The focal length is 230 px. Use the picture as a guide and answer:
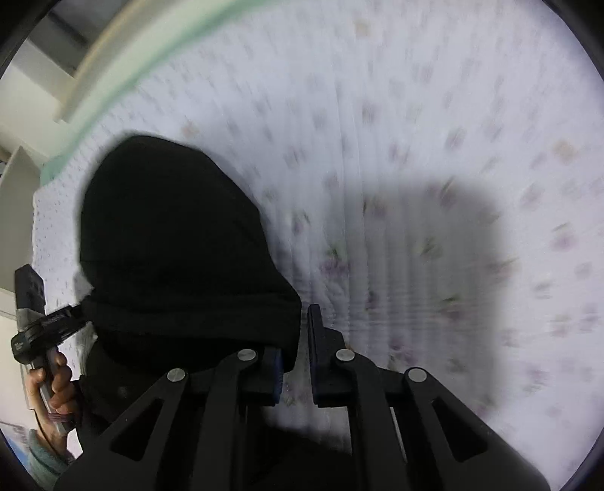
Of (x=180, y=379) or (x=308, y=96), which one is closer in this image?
(x=180, y=379)

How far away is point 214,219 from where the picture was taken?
133 mm

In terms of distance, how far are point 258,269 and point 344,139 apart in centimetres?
9.8

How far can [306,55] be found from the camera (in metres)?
0.17

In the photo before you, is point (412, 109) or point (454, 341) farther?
point (412, 109)

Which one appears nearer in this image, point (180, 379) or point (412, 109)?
point (180, 379)

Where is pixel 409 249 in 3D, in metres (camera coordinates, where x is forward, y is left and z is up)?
(0.112, -0.056, 0.001)

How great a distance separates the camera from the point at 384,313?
114mm

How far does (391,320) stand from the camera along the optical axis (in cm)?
11.2

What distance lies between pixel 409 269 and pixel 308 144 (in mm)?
102

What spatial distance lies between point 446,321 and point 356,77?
0.594ft

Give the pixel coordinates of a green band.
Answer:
(125, 71)

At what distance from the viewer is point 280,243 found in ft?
0.45

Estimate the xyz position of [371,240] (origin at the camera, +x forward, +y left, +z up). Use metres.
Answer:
(0.121, -0.037, 0.006)

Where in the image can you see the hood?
(177, 245)

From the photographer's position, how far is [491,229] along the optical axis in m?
0.09

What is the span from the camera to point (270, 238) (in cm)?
14.1

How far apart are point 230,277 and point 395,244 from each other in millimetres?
92

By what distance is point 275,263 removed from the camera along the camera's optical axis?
0.454 ft
